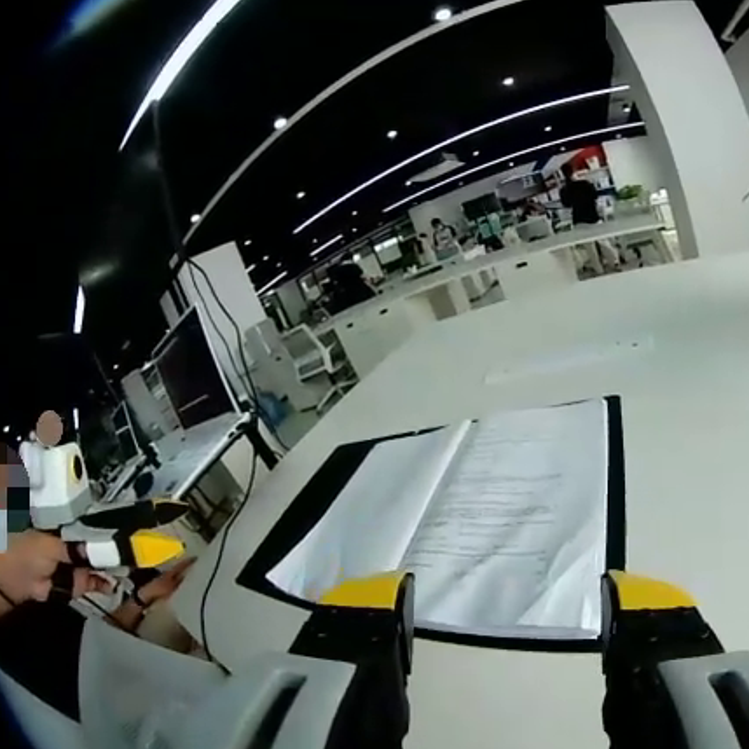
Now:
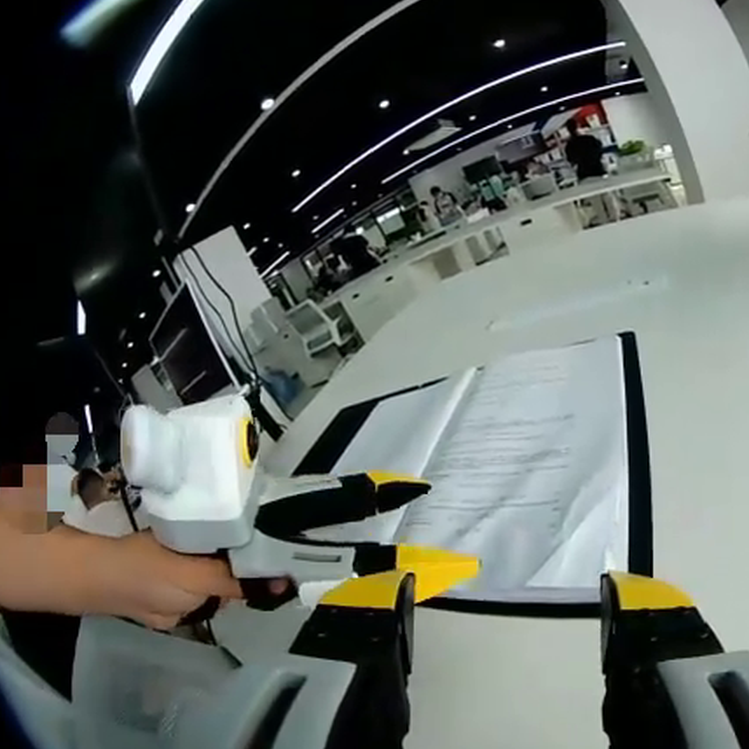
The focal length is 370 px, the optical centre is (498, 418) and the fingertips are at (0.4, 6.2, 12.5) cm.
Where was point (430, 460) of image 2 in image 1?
[428, 507]
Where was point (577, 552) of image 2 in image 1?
[560, 597]
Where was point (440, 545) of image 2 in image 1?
[440, 586]
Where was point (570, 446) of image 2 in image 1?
[557, 503]
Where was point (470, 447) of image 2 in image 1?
[466, 498]
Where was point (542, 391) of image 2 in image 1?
[533, 450]
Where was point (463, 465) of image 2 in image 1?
[459, 514]
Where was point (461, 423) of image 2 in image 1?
[458, 475]
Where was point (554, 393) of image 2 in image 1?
[544, 452]
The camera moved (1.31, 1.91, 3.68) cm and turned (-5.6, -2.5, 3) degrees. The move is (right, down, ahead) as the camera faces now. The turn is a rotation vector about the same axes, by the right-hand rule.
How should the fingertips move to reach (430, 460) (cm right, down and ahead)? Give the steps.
Same point in image 1: (428, 507)
Lens distortion: small
Corrected for the turn = (428, 507) rotated by (5.6, 2.5, -3) degrees = (449, 472)
Parallax in x = 449 - 430 = 19 px
Pixels from centre = 449 - 498 = -49 px
Depth = (focal length * move right - pixels from centre * move ahead) / parallax = (370 * 1.31 - (-49) * 3.68) / 19 = (484.7 - (-180.32)) / 19 = 665.02 / 19 = 35.0 cm
Right of the camera = (x - centre x) * depth / focal length = (430 - 498) * 35.0 / 370 = -6.4 cm
Down from the camera = (y - centre y) * depth / focal length = (460 - 418) * 35.0 / 370 = 4.0 cm
From the fingertips = (right, down, depth) - fingertips = (-6.4, 4.0, 35.0) - (0.4, 6.2, 12.5) = (-6.8, -2.2, 22.5) cm
Is that point where the fingertips would close? no
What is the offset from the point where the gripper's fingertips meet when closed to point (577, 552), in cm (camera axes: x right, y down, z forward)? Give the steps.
Same point in image 1: (560, 597)
Lens distortion: too large to triangulate
Estimated depth: about 20.4 cm
Right of the camera: about 4.7 cm
Down from the camera: about 7.9 cm
From the fingertips = (right, down, depth) - fingertips = (4.7, 7.9, 20.4) - (0.4, 6.2, 12.5) = (4.3, 1.7, 7.9) cm
Is that point where the fingertips would close? no
